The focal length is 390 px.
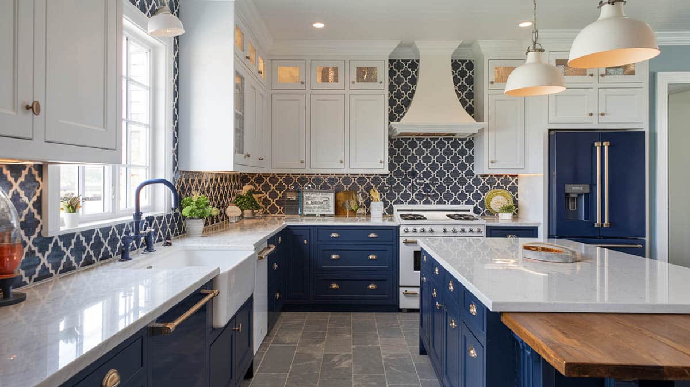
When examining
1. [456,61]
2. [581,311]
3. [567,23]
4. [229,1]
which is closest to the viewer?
[581,311]

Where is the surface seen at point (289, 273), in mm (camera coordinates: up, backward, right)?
(-808, -3986, -561)

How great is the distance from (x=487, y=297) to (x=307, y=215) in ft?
10.5

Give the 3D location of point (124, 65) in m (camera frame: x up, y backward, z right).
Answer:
(0.81, -2.49, -1.39)

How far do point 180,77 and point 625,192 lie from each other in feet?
13.5

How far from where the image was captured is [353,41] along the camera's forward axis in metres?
4.22

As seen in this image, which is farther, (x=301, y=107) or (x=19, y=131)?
(x=301, y=107)

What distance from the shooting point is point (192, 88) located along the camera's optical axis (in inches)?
120

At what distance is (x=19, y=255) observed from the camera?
135 centimetres

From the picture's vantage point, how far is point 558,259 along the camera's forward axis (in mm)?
2074

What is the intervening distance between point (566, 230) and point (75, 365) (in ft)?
13.2

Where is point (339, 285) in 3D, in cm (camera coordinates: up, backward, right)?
(-94, -403, -6)

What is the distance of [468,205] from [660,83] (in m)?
2.23

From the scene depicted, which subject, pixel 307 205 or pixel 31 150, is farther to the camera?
pixel 307 205

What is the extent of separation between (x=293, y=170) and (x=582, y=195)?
295 cm

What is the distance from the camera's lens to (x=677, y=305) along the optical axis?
1404 millimetres

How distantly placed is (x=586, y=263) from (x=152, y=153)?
282 centimetres

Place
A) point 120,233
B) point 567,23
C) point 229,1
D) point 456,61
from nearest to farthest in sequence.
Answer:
point 120,233 < point 229,1 < point 567,23 < point 456,61

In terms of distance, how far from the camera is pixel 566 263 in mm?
2064

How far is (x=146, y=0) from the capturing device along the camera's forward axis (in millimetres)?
2512

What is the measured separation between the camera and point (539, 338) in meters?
1.21

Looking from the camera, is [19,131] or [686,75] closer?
[19,131]

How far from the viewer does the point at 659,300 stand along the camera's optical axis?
4.72ft
